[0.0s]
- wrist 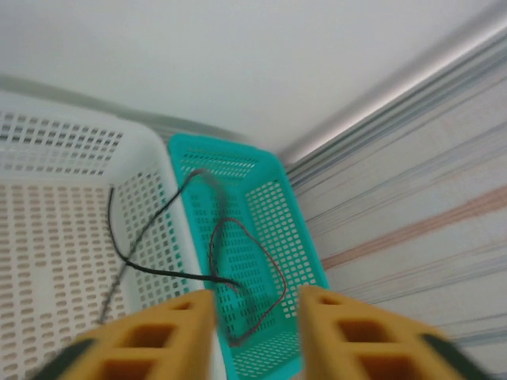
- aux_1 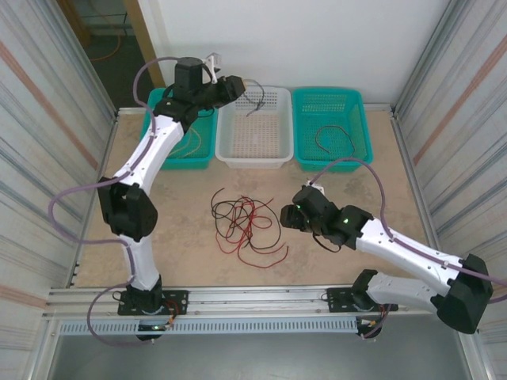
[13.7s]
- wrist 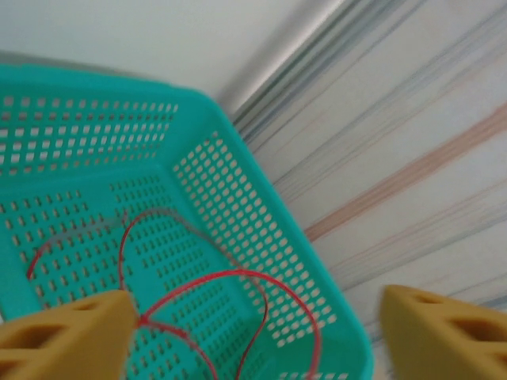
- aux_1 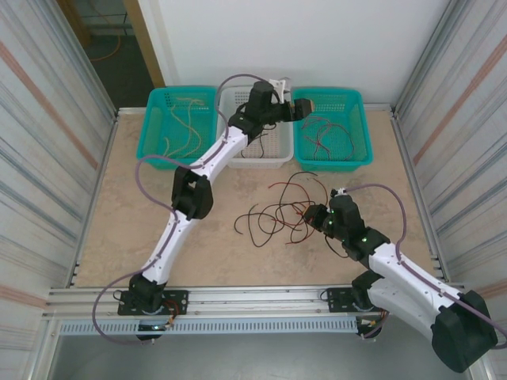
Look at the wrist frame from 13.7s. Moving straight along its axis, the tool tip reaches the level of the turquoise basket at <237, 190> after 25.5 cm.
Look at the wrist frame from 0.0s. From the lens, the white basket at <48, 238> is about 35.7 cm away.
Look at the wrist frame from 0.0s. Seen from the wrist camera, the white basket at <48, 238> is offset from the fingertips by 23.9 cm to the left.
